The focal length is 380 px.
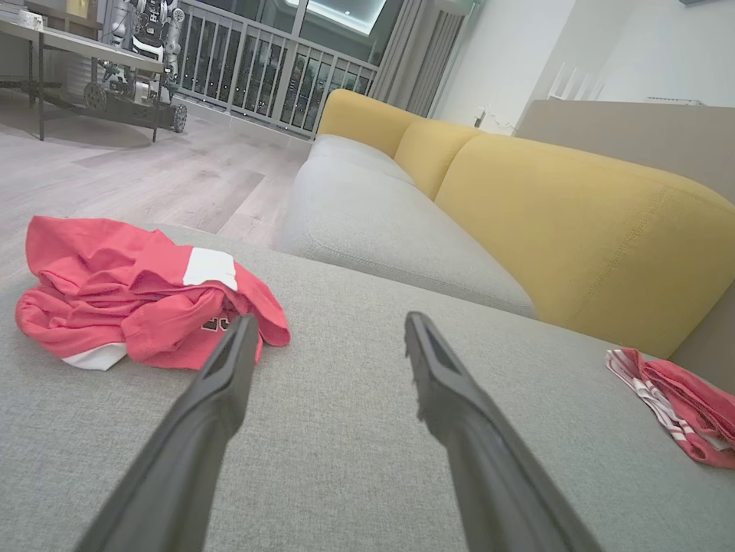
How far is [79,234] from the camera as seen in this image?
0.948 feet

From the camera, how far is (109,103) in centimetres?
235.5

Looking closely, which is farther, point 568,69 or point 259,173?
point 259,173

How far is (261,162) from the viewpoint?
9.204 ft

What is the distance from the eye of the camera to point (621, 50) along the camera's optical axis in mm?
1783

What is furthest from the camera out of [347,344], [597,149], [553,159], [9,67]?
[9,67]

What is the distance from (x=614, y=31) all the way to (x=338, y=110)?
1740 millimetres

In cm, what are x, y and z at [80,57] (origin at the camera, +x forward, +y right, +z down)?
(250.9, -207.6, -160.2)

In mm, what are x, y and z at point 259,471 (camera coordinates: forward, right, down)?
(216, -65, 119)

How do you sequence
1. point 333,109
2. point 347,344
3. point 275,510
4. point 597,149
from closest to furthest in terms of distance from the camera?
point 275,510 → point 347,344 → point 597,149 → point 333,109

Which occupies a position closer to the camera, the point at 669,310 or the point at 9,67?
the point at 669,310

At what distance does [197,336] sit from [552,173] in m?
1.04

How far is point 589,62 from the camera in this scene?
1.86 m

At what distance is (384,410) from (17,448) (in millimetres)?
237

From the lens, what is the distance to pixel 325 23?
3.67 meters

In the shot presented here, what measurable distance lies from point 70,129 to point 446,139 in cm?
203.6

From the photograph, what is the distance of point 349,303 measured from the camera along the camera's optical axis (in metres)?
0.43

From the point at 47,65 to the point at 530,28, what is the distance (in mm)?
3136

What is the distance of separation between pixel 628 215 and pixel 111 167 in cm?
193.6

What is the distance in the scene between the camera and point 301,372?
29.8 cm

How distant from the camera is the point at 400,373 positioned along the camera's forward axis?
13.45 inches

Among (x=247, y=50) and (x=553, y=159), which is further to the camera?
(x=247, y=50)

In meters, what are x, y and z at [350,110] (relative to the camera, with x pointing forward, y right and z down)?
(2.884, -0.134, -1.251)
